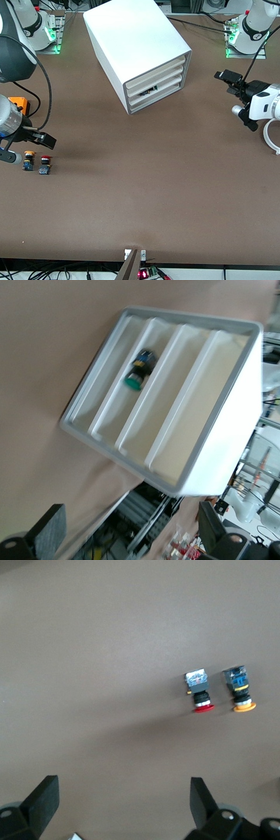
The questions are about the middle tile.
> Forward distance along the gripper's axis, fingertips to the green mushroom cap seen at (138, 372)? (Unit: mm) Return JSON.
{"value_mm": 283}
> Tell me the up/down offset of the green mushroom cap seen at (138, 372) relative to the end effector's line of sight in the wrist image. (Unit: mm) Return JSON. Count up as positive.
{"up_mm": 134}
